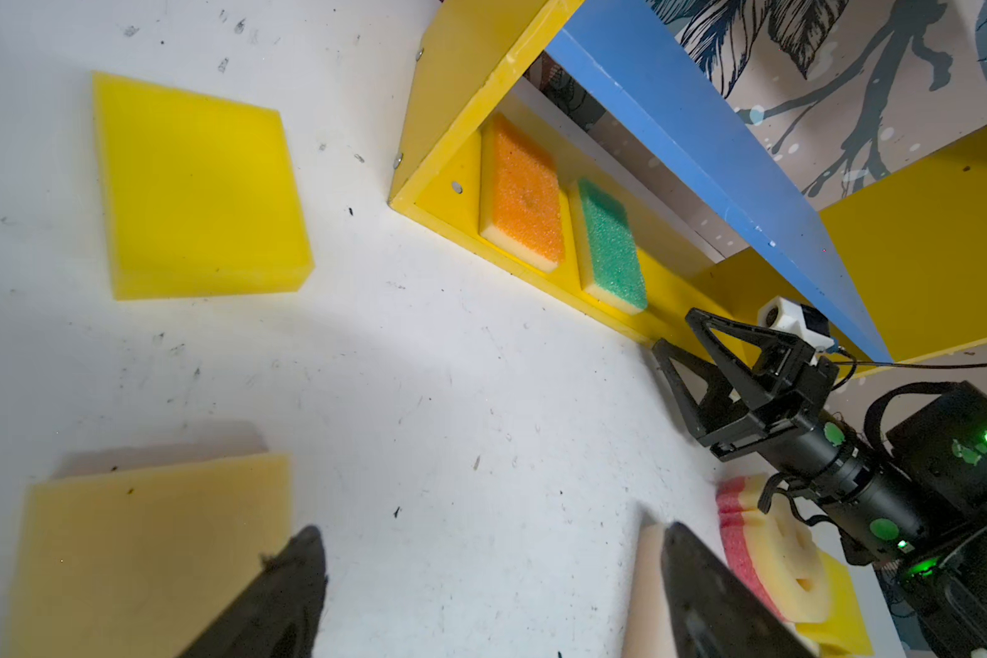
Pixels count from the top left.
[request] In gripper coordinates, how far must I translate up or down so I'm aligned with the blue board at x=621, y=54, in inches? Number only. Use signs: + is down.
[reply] -4
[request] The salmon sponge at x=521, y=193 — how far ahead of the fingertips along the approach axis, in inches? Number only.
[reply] 10
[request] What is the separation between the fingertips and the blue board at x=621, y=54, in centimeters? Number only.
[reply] 24
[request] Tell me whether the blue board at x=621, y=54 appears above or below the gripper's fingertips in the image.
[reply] above
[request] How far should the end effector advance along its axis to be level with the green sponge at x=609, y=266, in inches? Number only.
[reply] 11
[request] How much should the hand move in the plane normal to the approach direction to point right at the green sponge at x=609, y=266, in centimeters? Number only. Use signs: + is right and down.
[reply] [+11, +5]
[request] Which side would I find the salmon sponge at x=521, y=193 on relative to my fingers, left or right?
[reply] right
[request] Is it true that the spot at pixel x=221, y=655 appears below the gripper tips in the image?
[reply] yes
